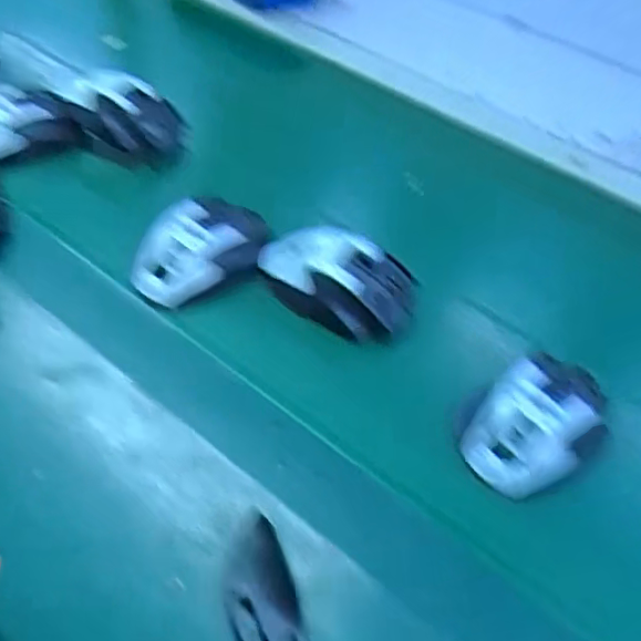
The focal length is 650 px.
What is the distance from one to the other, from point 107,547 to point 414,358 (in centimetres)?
23.5

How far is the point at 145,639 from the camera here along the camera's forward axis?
1.050 ft

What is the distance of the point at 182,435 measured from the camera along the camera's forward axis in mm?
401

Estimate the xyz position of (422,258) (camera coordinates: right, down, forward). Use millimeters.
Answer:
(119, -72, 770)

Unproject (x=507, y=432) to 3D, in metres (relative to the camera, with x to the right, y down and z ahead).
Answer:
(0.117, 0.070, 0.409)

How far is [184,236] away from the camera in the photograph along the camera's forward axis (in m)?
0.489

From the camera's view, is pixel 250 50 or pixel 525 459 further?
pixel 250 50

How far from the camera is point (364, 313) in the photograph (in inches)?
18.71

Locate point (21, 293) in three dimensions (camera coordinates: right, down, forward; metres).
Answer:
(-0.216, -0.019, 0.471)

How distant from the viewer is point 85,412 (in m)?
0.408

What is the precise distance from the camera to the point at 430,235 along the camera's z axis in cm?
74.9

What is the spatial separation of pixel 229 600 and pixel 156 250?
26.3 cm

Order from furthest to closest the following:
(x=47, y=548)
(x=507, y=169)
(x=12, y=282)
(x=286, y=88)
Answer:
1. (x=286, y=88)
2. (x=507, y=169)
3. (x=12, y=282)
4. (x=47, y=548)

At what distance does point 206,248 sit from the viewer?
0.484 metres

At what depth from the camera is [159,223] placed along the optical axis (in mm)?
503

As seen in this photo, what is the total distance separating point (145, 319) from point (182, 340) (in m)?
0.032

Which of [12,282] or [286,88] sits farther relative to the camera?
[286,88]

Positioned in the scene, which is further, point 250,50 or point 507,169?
point 250,50

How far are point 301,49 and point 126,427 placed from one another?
1.846 ft

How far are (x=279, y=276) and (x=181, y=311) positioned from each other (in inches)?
3.07

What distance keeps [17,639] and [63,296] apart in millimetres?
236

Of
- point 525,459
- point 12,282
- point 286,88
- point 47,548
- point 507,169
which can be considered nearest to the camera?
point 47,548

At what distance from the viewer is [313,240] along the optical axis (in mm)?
501
